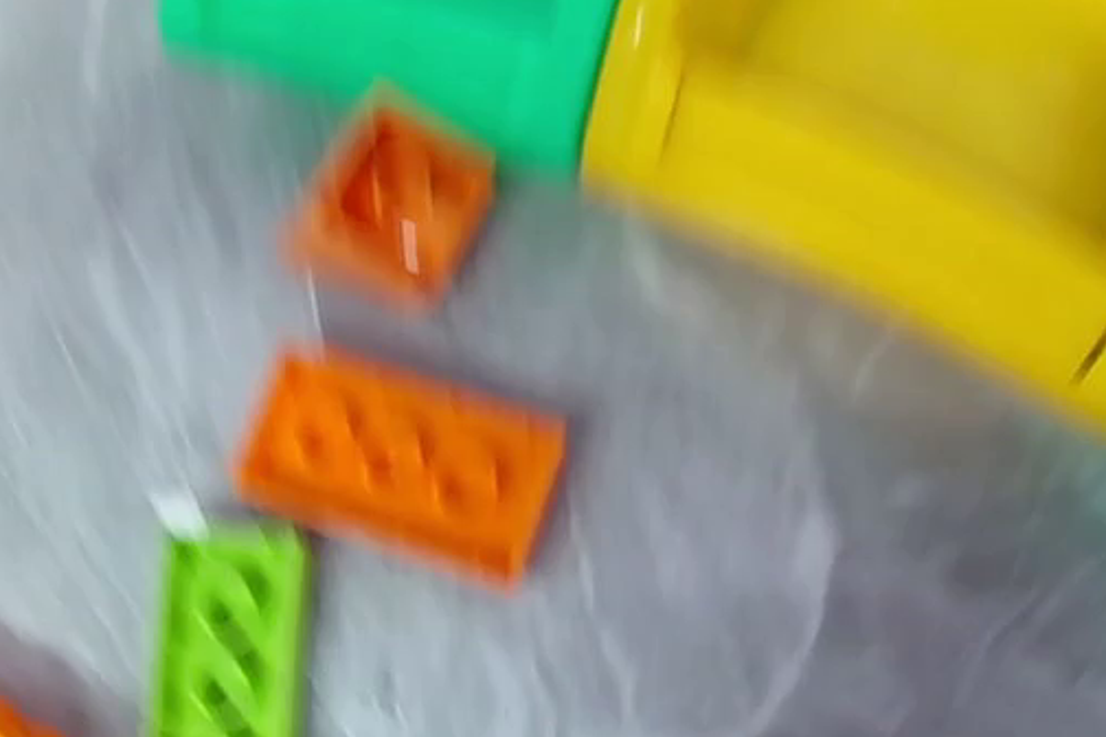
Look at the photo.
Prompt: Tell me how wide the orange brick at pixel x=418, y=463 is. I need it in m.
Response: Maybe 0.032 metres.

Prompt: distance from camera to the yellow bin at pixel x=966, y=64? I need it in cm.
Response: Close to 20.7 centimetres.

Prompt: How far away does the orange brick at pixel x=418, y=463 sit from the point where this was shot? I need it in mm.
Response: Depth: 178 millimetres.

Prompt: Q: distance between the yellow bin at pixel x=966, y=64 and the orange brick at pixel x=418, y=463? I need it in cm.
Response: Somewhere around 17.0 centimetres.

